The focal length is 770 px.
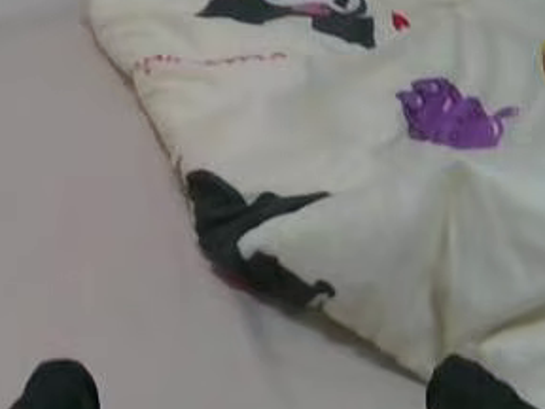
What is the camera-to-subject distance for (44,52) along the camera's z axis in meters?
0.874

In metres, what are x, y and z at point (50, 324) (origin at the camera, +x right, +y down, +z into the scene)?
(-0.164, 0.088, 0.553)

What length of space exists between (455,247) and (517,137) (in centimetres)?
25.9

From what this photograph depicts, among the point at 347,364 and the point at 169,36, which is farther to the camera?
the point at 169,36

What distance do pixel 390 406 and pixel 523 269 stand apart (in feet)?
0.436

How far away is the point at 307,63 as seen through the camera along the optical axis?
729mm

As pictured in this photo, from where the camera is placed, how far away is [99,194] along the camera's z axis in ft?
2.200

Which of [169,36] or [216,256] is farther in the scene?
[169,36]

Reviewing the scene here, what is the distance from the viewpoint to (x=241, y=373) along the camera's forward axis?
52.2cm

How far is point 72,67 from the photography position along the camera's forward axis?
33.27 inches

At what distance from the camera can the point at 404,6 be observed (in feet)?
2.820

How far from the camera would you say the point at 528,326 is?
440mm

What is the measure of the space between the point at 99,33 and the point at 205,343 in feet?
1.464

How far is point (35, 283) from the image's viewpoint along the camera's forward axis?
586 mm

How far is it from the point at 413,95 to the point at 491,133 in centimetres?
7.5

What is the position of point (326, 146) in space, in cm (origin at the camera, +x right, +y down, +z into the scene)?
(4.3, -4.6, 64.1)

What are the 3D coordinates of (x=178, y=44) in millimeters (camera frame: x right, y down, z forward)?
(-94, -158, 779)

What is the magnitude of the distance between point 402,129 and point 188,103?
0.621 ft

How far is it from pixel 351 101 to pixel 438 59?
0.411 ft

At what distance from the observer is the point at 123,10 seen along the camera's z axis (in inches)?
32.97
